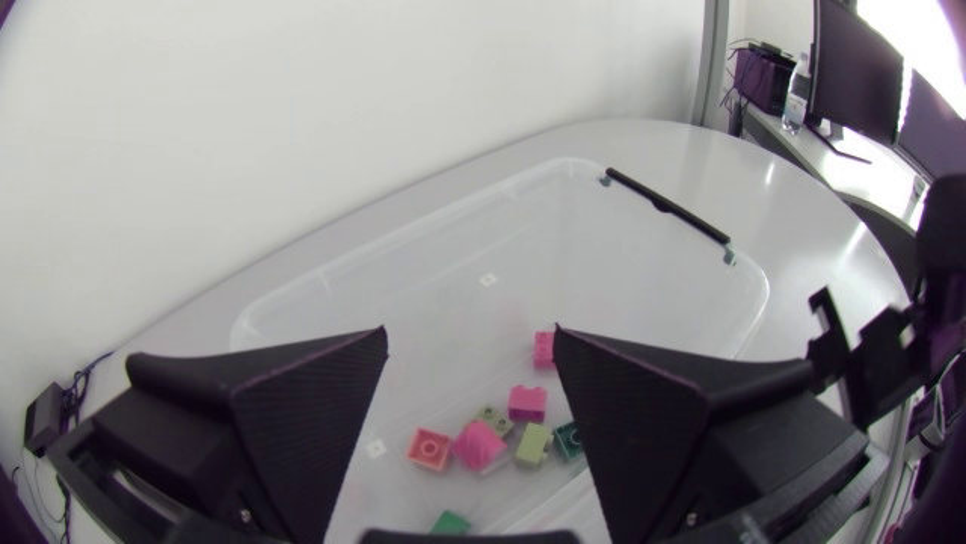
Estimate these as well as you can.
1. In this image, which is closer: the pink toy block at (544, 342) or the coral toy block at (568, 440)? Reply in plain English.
The coral toy block is closer.
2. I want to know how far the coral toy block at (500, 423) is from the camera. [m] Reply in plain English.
The camera is 0.26 m from the coral toy block at (500, 423).
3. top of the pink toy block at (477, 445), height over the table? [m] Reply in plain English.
It reaches 0.05 m.
